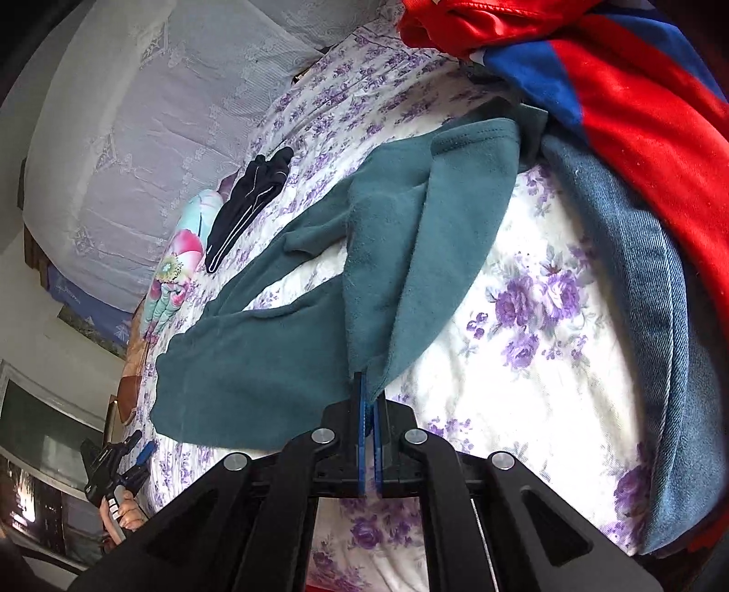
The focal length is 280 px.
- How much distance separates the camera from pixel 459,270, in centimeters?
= 12.4
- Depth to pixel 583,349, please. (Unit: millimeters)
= 78
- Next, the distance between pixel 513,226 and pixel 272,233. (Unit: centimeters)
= 32.8
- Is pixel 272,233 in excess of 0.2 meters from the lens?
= Yes
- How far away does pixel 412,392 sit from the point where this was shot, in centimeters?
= 12.0
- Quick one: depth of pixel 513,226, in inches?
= 4.8
